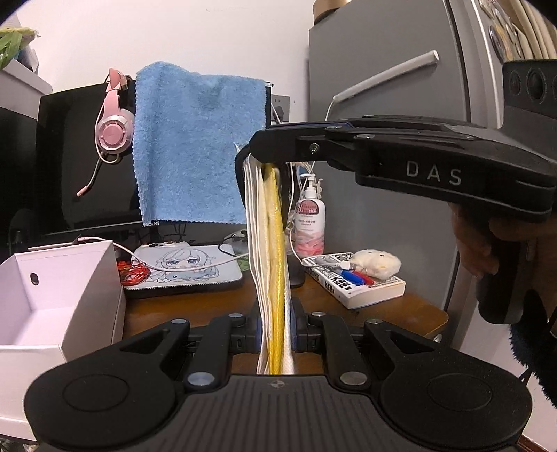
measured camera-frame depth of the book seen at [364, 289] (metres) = 0.399
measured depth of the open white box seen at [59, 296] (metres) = 0.173
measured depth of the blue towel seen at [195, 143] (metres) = 0.528
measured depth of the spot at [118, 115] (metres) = 0.401
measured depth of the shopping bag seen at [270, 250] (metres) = 0.125
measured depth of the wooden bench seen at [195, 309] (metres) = 0.386
